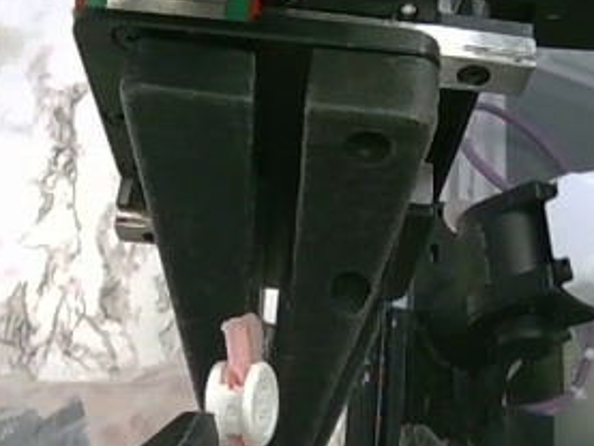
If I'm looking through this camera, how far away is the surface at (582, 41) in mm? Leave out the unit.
226

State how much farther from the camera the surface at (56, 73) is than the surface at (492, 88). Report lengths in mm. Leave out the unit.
414

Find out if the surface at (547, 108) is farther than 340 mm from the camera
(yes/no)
Yes.

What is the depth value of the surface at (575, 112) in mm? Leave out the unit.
720

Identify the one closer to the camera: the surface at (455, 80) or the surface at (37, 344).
surface at (455, 80)

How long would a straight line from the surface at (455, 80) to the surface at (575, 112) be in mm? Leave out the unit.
607

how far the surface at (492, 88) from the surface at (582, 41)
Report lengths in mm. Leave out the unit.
85

